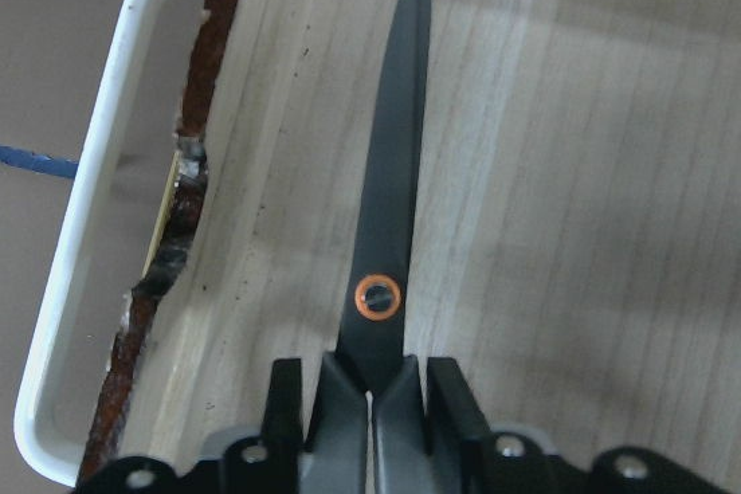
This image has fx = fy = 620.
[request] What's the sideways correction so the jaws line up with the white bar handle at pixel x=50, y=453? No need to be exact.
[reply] Should be 4 inches left.
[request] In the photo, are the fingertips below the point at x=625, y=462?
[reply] No.
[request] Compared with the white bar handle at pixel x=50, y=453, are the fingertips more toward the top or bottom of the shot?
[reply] The fingertips are closer to the top edge than the white bar handle at pixel x=50, y=453.
